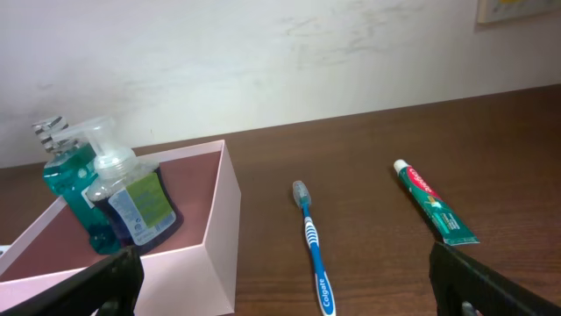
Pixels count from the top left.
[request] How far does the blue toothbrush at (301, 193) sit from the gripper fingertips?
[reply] 27.8 cm
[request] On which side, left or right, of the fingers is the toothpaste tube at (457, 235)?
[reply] right
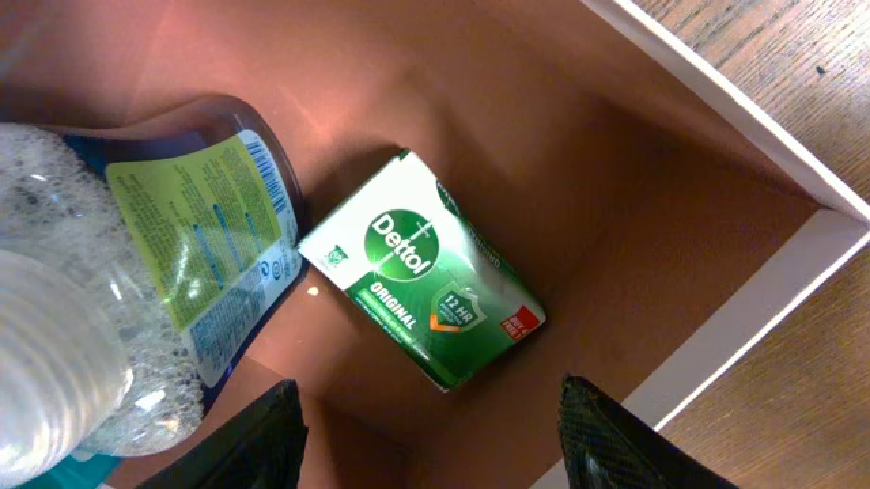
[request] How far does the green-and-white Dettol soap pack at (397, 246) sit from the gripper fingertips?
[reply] 7.7 cm
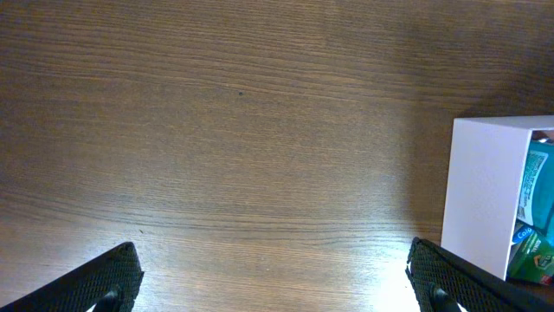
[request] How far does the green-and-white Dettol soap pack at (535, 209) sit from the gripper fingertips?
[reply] 22.9 cm
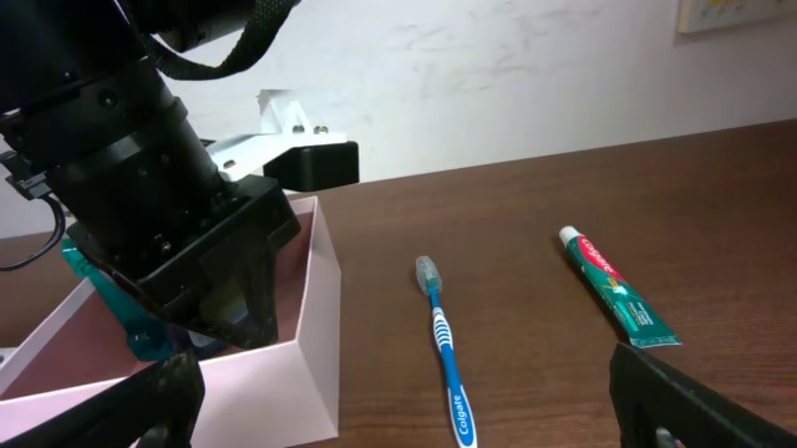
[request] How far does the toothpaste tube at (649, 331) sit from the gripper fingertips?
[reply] 26.3 cm
